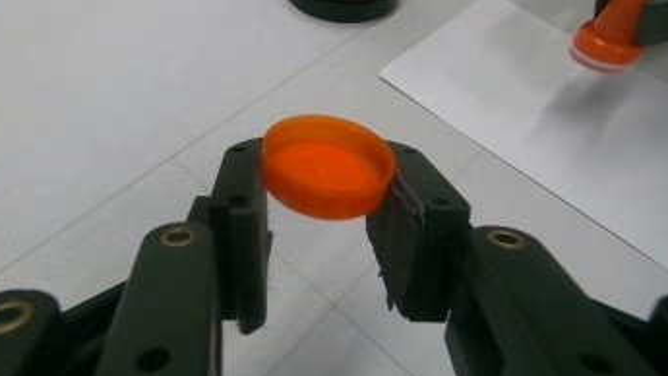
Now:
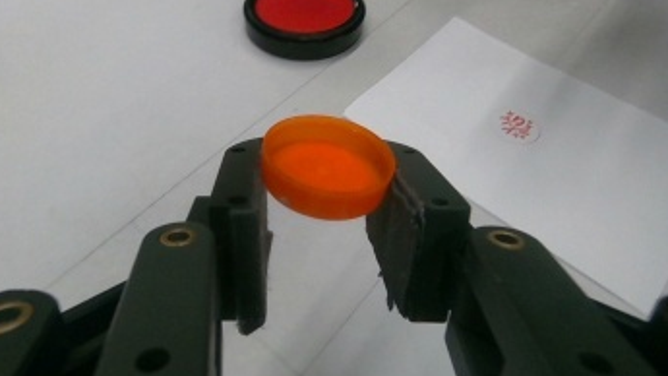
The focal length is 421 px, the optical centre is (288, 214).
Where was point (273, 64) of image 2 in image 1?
[311, 24]
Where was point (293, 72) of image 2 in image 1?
[330, 32]
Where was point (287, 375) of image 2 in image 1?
[325, 307]
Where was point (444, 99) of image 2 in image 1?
[479, 66]
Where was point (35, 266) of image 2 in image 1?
[77, 195]
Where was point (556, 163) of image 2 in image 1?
[588, 131]
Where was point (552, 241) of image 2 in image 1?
[584, 201]
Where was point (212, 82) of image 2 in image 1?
[250, 36]
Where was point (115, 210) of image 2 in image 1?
[155, 148]
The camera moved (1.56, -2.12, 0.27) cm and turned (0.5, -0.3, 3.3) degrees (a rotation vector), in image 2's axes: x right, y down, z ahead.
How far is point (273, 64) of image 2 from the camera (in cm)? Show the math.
In image 1: (311, 24)
Lens distortion: small
With the camera's turn undone = (311, 24) rotated by (-0.5, 0.3, -3.3) degrees = (302, 27)
Shift in y = 27 - 64 = -37 px
Pixels from centre = 27 - 214 = -187 px
Depth = (focal length * move down - pixels from centre * move ahead) / shift = (421 * (-2.12) - (-187) * 0.27) / (-37) = (-892.52 - (-50.49)) / (-37) = -842.03 / (-37) = 22.8 cm
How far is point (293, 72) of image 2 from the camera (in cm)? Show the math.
In image 1: (330, 32)
Lens distortion: small
With the camera's turn undone = (330, 32) rotated by (-0.5, 0.3, -3.3) degrees = (322, 34)
Shift in y = 34 - 72 = -38 px
Pixels from centre = 34 - 214 = -180 px
Depth = (focal length * move down - pixels from centre * move ahead) / shift = (421 * (-2.12) - (-180) * 0.27) / (-38) = (-892.52 - (-48.6)) / (-38) = -843.92 / (-38) = 22.2 cm
